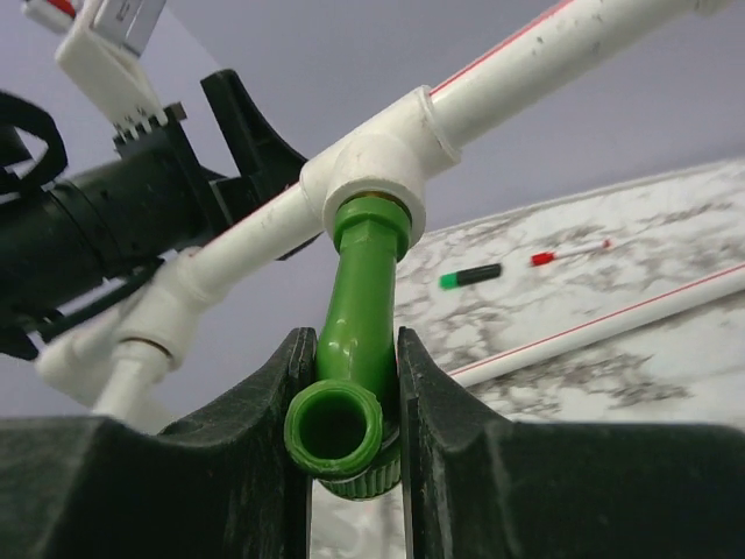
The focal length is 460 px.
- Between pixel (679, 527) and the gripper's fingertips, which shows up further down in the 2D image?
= pixel (679, 527)
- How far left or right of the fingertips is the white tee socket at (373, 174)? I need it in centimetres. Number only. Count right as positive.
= +0.5
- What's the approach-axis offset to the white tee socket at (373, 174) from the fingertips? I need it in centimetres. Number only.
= 4.6
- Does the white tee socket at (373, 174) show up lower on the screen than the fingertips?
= no
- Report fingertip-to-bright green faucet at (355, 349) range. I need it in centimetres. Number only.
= 3.2
